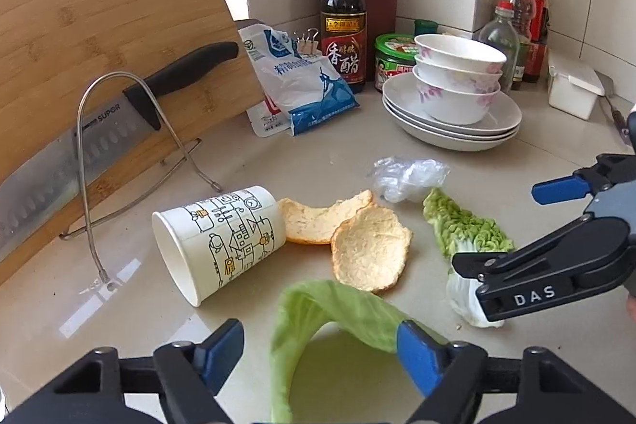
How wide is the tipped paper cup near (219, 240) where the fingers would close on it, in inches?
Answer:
About 2.3 in across.
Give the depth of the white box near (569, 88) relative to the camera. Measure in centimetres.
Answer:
48.0 cm, roughly.
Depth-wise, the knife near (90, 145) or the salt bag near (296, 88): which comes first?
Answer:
That would be the knife.
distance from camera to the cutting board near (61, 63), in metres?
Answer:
Around 0.211 m.
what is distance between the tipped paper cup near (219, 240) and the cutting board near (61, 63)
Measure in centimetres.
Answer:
I get 20.9 cm.
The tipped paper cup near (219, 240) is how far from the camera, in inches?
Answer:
The camera is 9.3 in from the tipped paper cup near (219, 240).
